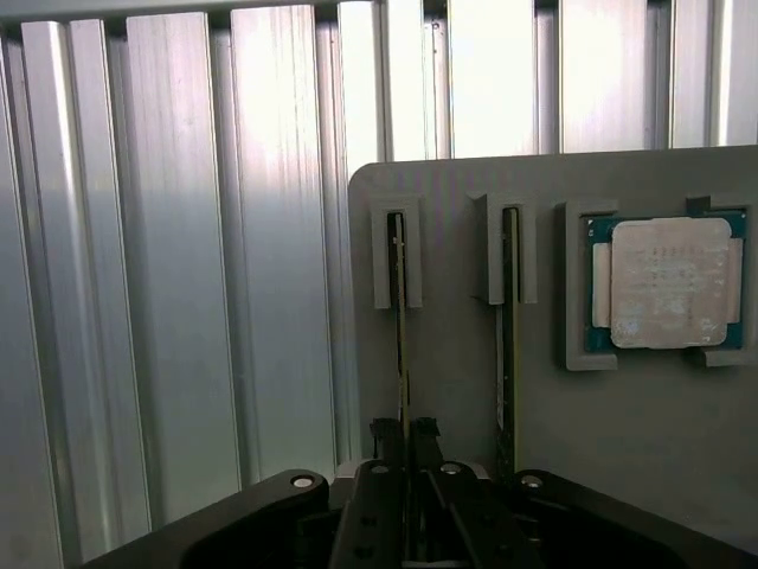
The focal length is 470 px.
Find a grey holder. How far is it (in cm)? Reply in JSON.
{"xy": [615, 439], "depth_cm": 17.1}
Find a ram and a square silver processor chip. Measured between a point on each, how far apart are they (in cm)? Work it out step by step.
Ram: pixel (400, 309), depth ≈ 14.7 cm
Square silver processor chip: pixel (670, 286), depth ≈ 15.2 cm
Difference across the image ≈ 9.0 cm
Depth difference = 15.2 - 14.7 = 0.5 cm
Distance = √(difference across the image² + depth difference²) = √(9.0² + 0.5²) = 9.0 cm
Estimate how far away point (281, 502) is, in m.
0.093
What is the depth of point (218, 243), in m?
0.179
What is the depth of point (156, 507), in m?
0.190
